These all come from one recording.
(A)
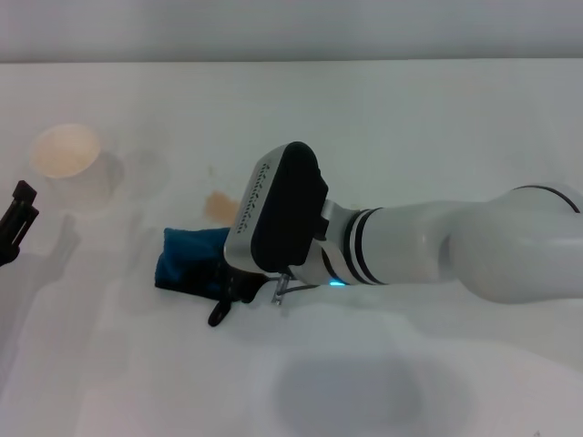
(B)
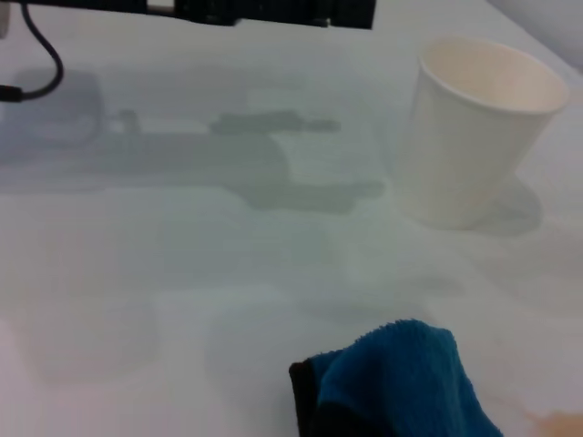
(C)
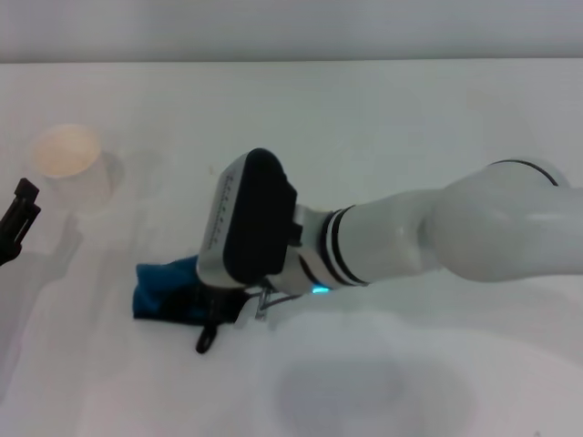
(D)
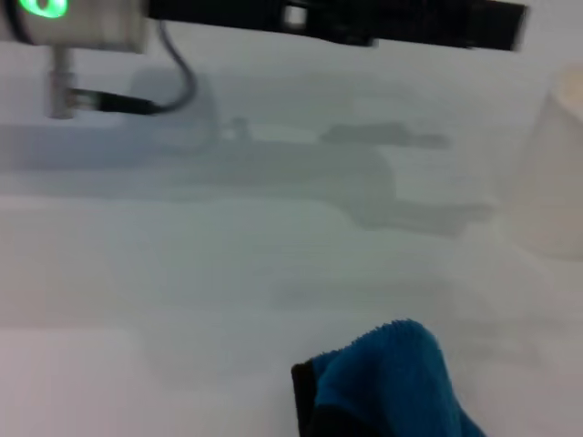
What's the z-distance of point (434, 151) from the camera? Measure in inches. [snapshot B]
Around 10.8 inches.
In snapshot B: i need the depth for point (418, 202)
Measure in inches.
Around 11.8 inches.
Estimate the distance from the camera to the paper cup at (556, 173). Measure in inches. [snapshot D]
Around 10.3 inches.
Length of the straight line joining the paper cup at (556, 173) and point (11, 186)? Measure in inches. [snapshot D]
Around 10.4 inches.
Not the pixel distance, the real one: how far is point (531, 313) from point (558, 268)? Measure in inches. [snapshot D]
Around 1.5 inches.
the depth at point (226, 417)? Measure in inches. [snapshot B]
Around 8.2 inches.
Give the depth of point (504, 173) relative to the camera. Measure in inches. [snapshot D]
Around 13.1 inches.
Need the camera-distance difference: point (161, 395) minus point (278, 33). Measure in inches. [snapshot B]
Around -9.2 inches.
